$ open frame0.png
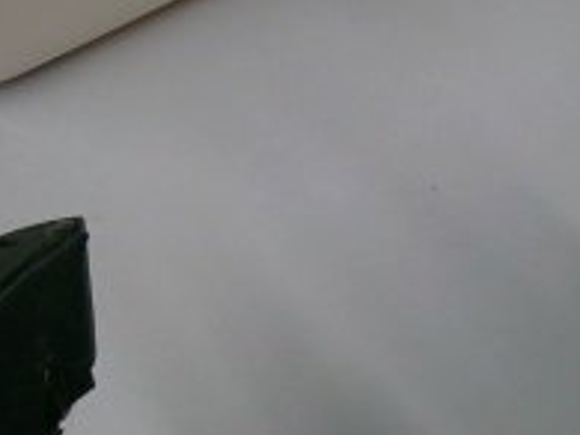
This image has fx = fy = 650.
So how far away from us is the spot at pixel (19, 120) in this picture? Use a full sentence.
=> Looking through the camera, the spot at pixel (19, 120) is about 23.5 cm away.
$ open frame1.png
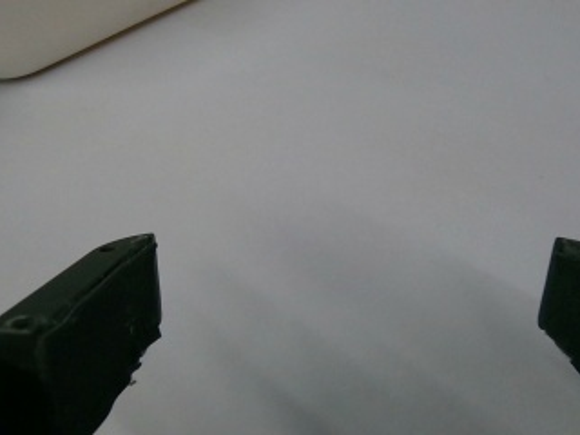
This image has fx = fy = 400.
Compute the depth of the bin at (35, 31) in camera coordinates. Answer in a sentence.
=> The distance from the camera to the bin at (35, 31) comes out to 27.8 cm.
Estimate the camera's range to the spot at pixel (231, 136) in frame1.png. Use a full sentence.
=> From where the picture was taken, the spot at pixel (231, 136) in frame1.png is about 22.0 cm away.
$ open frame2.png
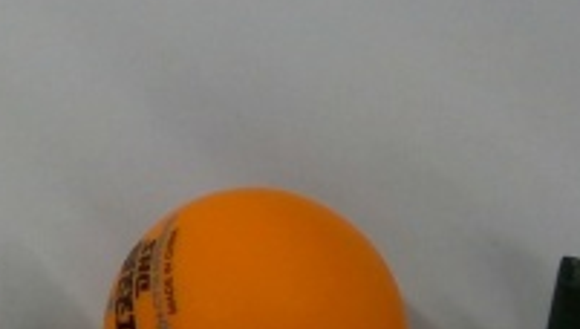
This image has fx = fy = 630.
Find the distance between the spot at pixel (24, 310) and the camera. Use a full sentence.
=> From where the picture was taken, the spot at pixel (24, 310) is about 10.0 cm away.
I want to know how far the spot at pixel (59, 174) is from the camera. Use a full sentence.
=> From where the picture was taken, the spot at pixel (59, 174) is about 11.6 cm away.
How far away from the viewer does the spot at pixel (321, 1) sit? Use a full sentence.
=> The estimated depth of the spot at pixel (321, 1) from the camera is 14.7 cm.
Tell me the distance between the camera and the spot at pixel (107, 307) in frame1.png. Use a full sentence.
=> The distance between the lens and the spot at pixel (107, 307) in frame1.png is 7.2 cm.
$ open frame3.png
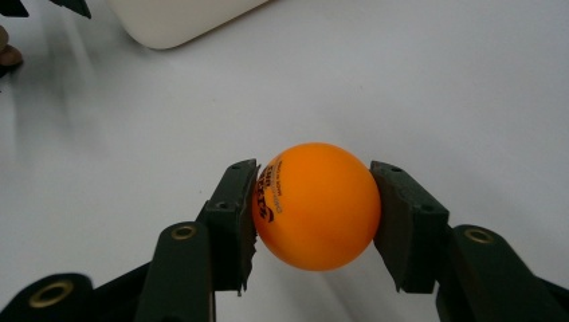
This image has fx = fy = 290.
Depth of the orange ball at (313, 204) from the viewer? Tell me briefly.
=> The depth of the orange ball at (313, 204) is 6.9 cm.
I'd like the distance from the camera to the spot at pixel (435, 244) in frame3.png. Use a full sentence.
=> The estimated depth of the spot at pixel (435, 244) in frame3.png from the camera is 7.0 cm.
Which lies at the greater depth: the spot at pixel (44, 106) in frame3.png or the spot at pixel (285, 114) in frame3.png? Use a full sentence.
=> Of the spot at pixel (44, 106) in frame3.png and the spot at pixel (285, 114) in frame3.png, the one farther from the camera is the spot at pixel (44, 106) in frame3.png.
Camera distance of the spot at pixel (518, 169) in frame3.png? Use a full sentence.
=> The spot at pixel (518, 169) in frame3.png appears at a camera distance of 15.4 cm.
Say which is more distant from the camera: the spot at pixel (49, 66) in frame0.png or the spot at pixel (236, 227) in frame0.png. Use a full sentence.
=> Comparing the spot at pixel (49, 66) in frame0.png with the spot at pixel (236, 227) in frame0.png, the object at greater depth is the spot at pixel (49, 66) in frame0.png.
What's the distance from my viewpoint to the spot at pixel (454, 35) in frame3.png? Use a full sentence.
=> The camera sees the spot at pixel (454, 35) in frame3.png at a depth of 21.2 cm.
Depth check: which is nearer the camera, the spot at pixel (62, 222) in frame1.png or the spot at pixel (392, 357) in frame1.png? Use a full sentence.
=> Of the spot at pixel (392, 357) in frame1.png and the spot at pixel (62, 222) in frame1.png, the one nearer the lens is the spot at pixel (392, 357) in frame1.png.
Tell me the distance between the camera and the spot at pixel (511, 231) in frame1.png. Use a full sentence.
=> Seen from the camera, the spot at pixel (511, 231) in frame1.png lies at a depth of 15.3 cm.
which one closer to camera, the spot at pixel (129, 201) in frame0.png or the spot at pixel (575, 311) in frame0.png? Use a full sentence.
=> Of the spot at pixel (129, 201) in frame0.png and the spot at pixel (575, 311) in frame0.png, nearest the camera position is the spot at pixel (575, 311) in frame0.png.
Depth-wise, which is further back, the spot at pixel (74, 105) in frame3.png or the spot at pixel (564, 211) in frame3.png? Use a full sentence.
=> Given the spot at pixel (74, 105) in frame3.png and the spot at pixel (564, 211) in frame3.png, the farther one from the lens is the spot at pixel (74, 105) in frame3.png.
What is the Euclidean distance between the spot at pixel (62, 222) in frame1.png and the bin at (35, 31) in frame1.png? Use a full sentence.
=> In the real scene, the spot at pixel (62, 222) in frame1.png and the bin at (35, 31) in frame1.png are separated by 16.9 cm, point to point.
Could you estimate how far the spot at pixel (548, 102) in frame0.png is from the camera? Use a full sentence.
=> The distance from the camera to the spot at pixel (548, 102) in frame0.png comes out to 21.2 cm.
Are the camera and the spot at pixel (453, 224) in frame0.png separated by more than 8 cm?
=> yes
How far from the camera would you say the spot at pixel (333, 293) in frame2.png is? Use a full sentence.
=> Relative to the camera, the spot at pixel (333, 293) in frame2.png sits at a depth of 7.3 cm.
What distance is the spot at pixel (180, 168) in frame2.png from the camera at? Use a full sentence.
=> The picture puts the spot at pixel (180, 168) in frame2.png at a depth of 11.9 cm.
